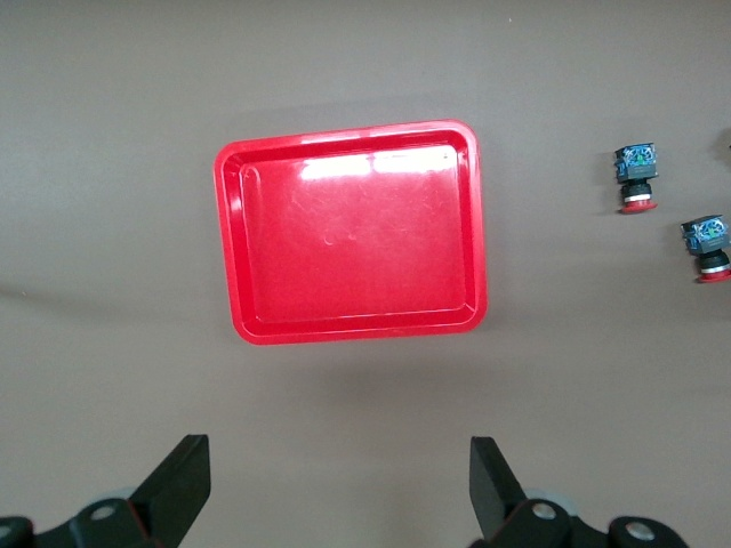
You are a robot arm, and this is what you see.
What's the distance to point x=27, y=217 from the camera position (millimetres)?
621mm

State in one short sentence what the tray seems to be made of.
The tray seems to be made of glossy plastic.

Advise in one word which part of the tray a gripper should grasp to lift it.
Rim

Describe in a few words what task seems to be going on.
Possibly putting small items in a tray

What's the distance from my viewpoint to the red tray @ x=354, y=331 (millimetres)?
580mm

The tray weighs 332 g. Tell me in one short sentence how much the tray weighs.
The tray weighs 332 g.

